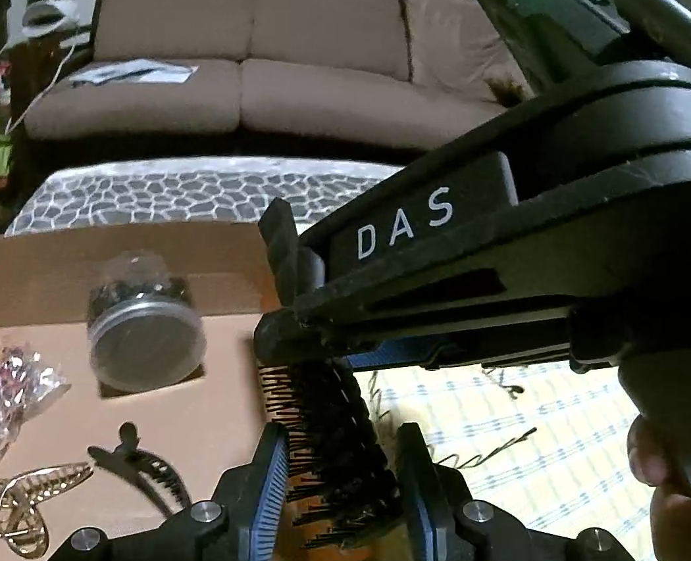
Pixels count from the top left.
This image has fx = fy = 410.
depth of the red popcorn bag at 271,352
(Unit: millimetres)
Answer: Not in this picture.
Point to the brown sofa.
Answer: 264,58
